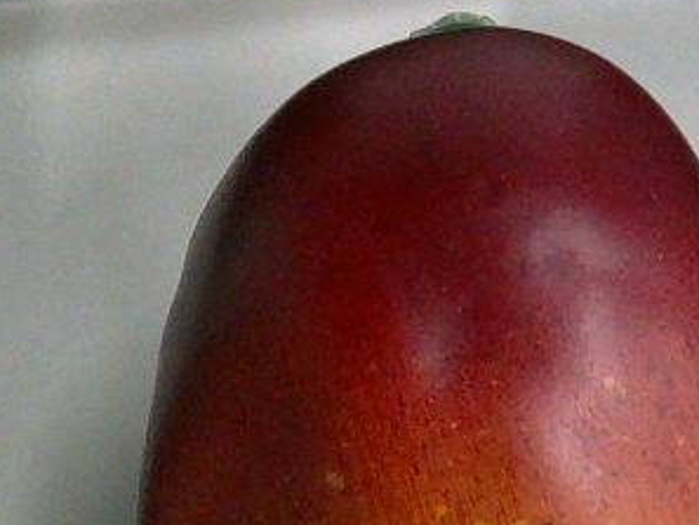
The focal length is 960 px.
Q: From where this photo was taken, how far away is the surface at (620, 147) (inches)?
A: 3.0 in
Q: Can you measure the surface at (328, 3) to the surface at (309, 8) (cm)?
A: 0.4 cm
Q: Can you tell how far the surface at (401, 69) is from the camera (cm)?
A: 8.3 cm
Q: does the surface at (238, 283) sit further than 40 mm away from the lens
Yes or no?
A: yes
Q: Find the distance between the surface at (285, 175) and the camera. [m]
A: 0.079 m
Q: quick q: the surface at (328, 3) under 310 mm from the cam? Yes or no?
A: yes
